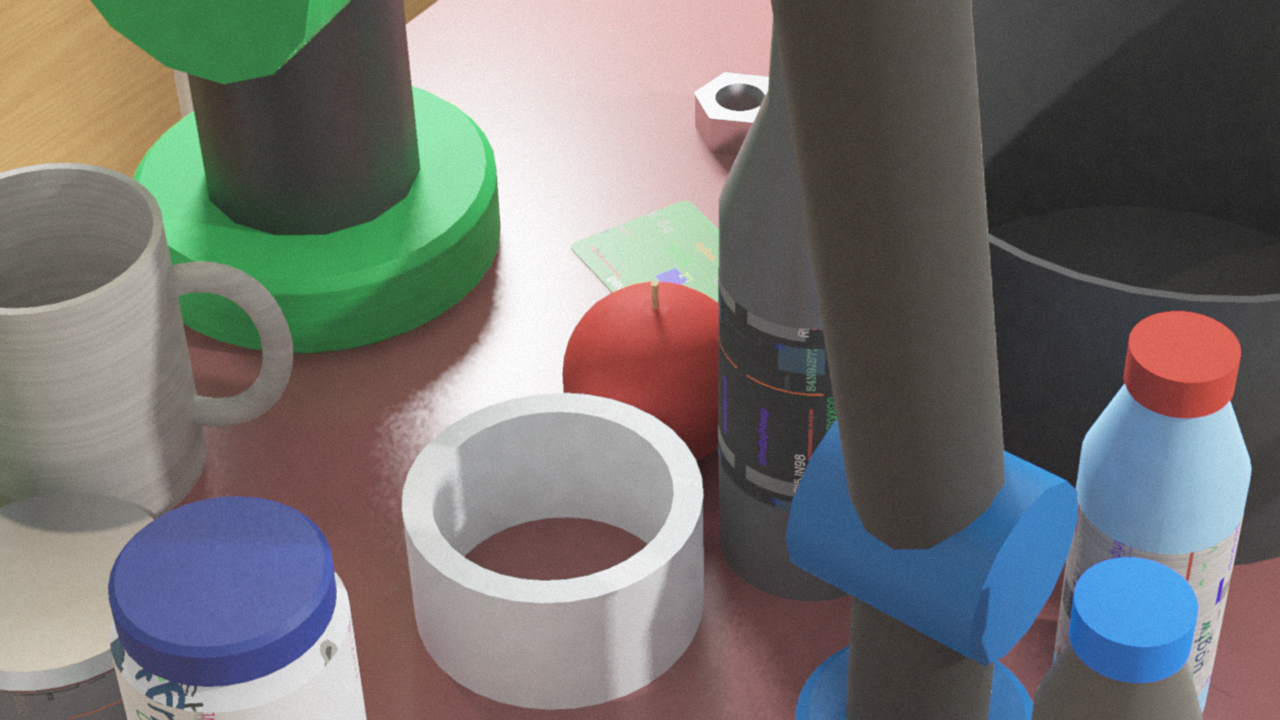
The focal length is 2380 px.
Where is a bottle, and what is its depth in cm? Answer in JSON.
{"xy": [1167, 472], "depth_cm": 65.6}
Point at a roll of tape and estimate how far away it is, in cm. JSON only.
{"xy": [557, 620], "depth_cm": 71.4}
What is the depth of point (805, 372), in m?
0.708
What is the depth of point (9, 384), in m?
0.754
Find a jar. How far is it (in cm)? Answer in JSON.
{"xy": [232, 617], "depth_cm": 60.9}
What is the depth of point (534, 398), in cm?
77.8
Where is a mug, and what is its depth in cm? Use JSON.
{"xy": [109, 344], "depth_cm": 75.4}
